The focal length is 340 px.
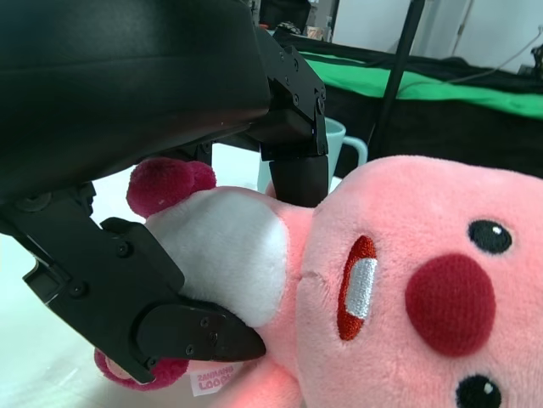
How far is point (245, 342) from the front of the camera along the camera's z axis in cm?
10.5

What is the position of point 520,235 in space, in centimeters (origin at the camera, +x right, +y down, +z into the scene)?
(5.6, 0.7, 7.6)

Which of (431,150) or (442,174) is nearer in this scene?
(442,174)

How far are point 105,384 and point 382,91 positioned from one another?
0.703m

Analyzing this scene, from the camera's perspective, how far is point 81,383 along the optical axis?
165mm

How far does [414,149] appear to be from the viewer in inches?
27.40

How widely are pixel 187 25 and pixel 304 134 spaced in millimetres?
75

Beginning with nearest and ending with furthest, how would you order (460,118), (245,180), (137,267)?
(137,267)
(245,180)
(460,118)

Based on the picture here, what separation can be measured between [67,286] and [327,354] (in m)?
0.066

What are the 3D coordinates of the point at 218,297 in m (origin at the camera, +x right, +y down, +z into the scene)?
(-0.018, 0.028, 0.102)

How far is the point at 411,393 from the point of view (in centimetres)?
7.7

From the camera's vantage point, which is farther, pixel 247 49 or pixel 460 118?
pixel 460 118

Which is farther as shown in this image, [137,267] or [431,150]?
[431,150]

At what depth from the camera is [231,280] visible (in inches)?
4.01

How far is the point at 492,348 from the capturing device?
72mm

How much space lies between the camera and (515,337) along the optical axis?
7.1 centimetres

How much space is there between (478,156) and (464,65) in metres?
0.407

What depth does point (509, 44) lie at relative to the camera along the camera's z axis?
1.353 m

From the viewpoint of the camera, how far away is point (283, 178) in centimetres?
14.6

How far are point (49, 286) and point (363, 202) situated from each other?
0.258 ft

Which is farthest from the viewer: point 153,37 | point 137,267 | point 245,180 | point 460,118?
point 460,118

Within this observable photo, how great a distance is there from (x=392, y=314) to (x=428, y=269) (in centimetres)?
1.4

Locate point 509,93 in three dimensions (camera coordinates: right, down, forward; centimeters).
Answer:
(55.8, -26.6, 79.7)
